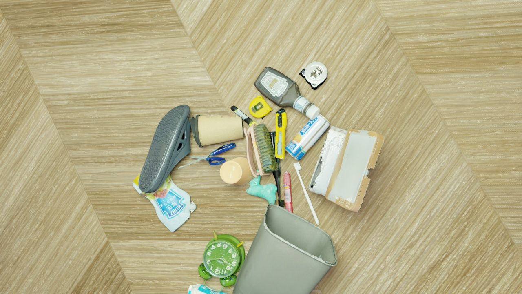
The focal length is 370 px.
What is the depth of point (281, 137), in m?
1.013
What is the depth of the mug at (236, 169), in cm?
100.6
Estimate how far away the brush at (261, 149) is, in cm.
101.4
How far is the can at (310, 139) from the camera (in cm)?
101.5
